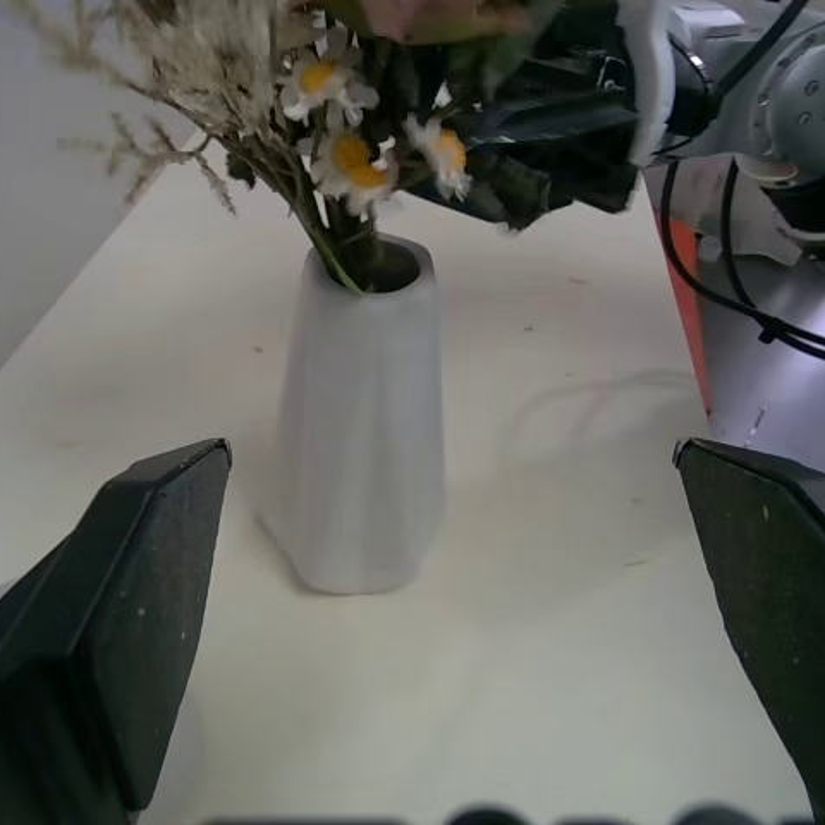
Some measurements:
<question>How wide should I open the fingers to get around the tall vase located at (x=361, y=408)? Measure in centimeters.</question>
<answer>That'd be about 5.8 cm.</answer>
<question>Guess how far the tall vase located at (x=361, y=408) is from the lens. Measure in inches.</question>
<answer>Looks like 8.6 in.</answer>
